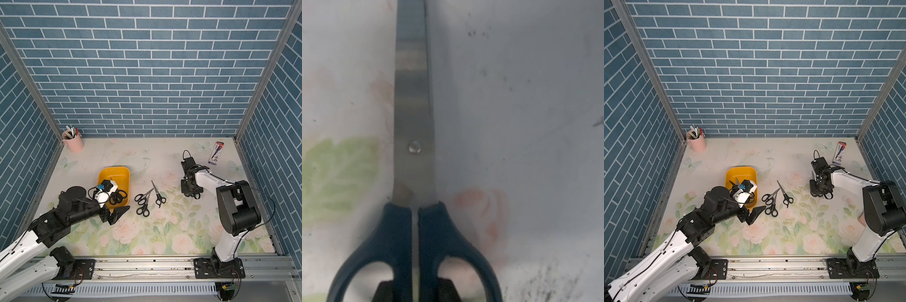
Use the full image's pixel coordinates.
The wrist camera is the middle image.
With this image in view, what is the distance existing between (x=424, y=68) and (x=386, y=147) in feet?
0.106

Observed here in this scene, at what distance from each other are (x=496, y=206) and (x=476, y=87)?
48 mm

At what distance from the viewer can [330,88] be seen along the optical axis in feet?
0.279

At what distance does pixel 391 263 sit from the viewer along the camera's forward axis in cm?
8.1

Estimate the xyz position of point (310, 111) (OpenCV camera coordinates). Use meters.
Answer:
(-0.056, -0.015, 0.085)

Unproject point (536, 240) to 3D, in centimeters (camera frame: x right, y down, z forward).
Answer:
(3.6, 3.8, 11.5)

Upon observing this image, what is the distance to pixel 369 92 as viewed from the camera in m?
0.089

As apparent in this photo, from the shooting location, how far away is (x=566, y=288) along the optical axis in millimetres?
123

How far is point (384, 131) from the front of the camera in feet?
0.303

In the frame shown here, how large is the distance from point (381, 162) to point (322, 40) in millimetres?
48

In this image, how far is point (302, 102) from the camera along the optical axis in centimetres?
8.3

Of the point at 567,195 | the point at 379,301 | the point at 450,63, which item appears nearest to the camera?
the point at 379,301

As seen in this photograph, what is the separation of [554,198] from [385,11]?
0.327ft

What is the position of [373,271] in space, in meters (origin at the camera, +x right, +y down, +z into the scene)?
(-0.035, 0.050, 0.100)

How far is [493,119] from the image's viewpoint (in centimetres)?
10.1

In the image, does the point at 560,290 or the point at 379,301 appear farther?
the point at 560,290

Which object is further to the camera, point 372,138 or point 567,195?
point 567,195

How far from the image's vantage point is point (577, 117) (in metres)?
0.109

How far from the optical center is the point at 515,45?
98 millimetres

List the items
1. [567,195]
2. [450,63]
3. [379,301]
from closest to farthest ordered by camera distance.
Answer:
[379,301], [450,63], [567,195]

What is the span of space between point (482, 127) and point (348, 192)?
0.061 meters

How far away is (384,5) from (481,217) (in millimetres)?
89
